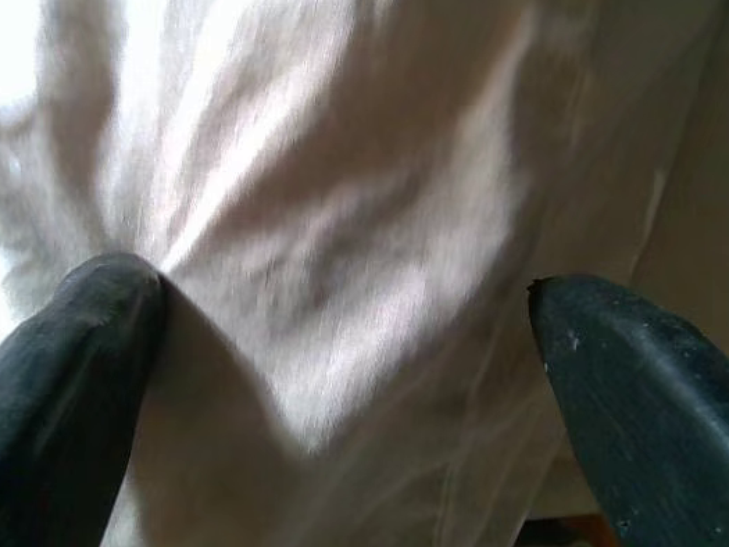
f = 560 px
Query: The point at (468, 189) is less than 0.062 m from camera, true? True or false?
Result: False.
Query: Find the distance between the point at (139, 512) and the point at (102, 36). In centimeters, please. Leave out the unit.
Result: 8.2
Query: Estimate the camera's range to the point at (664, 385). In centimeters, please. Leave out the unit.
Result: 6.7
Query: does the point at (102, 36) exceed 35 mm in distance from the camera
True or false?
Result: True.
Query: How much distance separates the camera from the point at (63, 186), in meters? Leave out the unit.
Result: 0.093
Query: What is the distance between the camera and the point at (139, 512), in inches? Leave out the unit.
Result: 3.9
